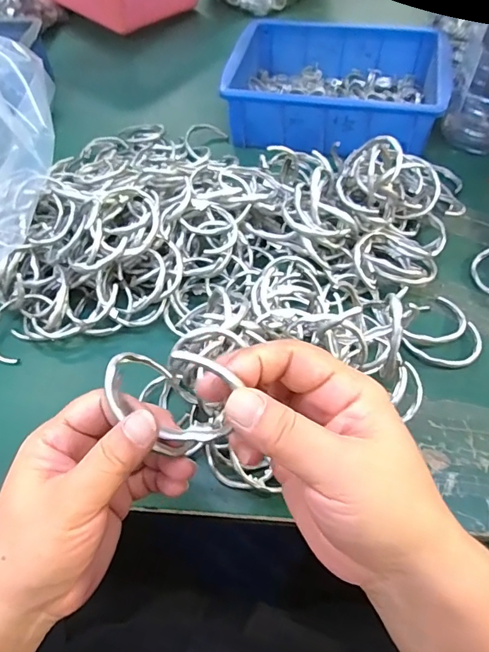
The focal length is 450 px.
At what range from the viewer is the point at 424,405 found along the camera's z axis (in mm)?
353

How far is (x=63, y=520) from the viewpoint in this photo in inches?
7.70

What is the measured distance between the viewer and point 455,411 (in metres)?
0.349

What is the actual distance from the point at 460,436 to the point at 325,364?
0.196 meters

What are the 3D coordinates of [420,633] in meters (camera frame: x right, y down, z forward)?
(0.075, 0.132, 0.194)

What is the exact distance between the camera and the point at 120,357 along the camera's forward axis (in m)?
0.258

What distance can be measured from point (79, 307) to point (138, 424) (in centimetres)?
23.3

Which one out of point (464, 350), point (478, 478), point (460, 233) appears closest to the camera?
point (478, 478)

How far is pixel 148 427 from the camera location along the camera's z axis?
0.691 feet

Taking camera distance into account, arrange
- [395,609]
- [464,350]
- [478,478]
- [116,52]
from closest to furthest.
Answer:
[395,609]
[478,478]
[464,350]
[116,52]

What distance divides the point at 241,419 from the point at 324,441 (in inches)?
1.34

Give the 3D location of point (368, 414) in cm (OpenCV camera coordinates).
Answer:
(5.2, 3.7, 19.0)

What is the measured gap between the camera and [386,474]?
16.9 centimetres

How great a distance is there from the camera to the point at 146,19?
69.3cm

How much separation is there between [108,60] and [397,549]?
2.492ft

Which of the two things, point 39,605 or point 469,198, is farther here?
point 469,198

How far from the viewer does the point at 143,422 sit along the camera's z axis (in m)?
0.211

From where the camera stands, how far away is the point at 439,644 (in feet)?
0.626

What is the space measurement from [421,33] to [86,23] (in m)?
0.539

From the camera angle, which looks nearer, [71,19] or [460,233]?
[460,233]

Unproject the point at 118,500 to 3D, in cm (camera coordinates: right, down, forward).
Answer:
(-7.0, 9.7, 25.4)

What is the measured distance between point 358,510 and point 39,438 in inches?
6.15

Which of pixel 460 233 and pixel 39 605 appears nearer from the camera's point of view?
pixel 39 605
